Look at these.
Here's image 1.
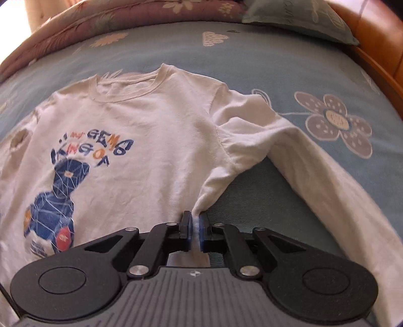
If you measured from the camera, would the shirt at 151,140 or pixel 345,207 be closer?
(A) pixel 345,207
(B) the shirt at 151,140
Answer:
(A) pixel 345,207
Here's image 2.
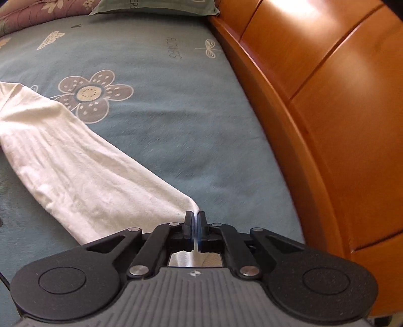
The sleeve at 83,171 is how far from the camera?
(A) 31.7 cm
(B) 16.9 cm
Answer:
(B) 16.9 cm
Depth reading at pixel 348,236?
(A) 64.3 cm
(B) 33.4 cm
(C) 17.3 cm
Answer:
(C) 17.3 cm
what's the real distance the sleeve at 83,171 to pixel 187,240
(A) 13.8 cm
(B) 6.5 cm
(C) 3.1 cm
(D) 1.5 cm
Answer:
(A) 13.8 cm
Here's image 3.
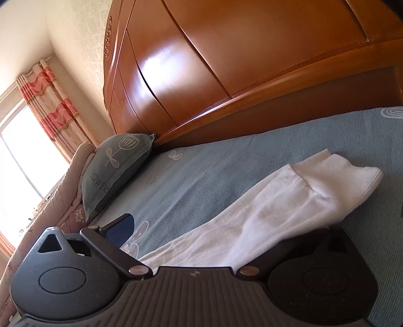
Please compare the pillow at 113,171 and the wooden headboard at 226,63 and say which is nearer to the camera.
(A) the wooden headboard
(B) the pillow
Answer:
(A) the wooden headboard
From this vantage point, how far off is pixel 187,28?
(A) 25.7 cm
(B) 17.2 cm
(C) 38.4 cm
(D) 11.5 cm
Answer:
(A) 25.7 cm
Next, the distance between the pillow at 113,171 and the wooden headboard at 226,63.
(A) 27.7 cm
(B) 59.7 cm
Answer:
(B) 59.7 cm
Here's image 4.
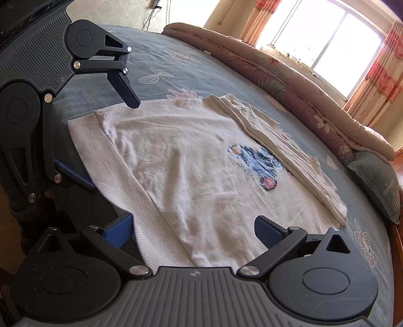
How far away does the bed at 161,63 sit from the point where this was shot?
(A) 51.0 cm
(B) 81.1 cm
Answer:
(A) 51.0 cm
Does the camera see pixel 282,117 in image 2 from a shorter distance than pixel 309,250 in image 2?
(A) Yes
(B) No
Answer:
(B) No
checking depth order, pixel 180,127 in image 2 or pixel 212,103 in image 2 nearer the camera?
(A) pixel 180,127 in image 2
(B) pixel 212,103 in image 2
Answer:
(A) pixel 180,127 in image 2
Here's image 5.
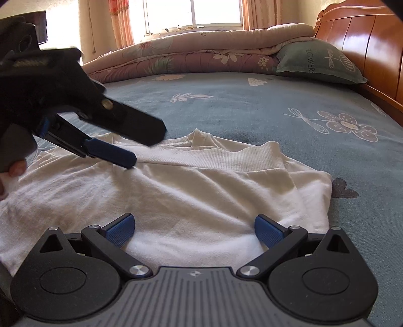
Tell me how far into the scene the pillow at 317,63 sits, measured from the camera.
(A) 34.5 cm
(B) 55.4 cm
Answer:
(B) 55.4 cm
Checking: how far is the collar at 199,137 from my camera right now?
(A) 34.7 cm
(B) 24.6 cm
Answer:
(B) 24.6 cm
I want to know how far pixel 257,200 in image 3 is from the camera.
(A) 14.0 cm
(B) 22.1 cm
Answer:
(A) 14.0 cm
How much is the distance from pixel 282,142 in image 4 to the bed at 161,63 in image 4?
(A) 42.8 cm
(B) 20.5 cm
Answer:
(A) 42.8 cm
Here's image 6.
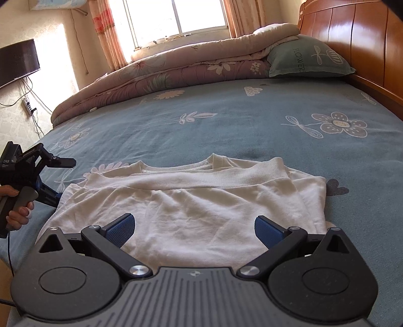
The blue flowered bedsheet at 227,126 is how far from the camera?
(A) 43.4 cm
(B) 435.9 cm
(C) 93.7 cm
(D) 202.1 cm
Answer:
(A) 43.4 cm
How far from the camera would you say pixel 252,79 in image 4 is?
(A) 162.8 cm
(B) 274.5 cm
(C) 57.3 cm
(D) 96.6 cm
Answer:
(D) 96.6 cm
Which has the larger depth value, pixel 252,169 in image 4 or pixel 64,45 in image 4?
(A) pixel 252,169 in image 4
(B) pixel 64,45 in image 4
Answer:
(A) pixel 252,169 in image 4
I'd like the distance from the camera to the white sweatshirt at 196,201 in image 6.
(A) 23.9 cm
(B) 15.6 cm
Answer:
(A) 23.9 cm
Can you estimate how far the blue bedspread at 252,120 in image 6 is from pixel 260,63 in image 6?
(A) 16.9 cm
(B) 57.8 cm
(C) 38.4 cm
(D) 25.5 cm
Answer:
(B) 57.8 cm
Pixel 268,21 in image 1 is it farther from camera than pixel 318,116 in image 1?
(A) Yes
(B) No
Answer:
(A) Yes
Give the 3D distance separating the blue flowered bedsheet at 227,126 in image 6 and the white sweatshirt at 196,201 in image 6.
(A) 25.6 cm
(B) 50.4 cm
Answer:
(A) 25.6 cm
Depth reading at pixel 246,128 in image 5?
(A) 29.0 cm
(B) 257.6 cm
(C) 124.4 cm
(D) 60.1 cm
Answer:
(A) 29.0 cm
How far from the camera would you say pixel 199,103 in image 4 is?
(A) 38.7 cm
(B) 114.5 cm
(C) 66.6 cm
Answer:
(A) 38.7 cm
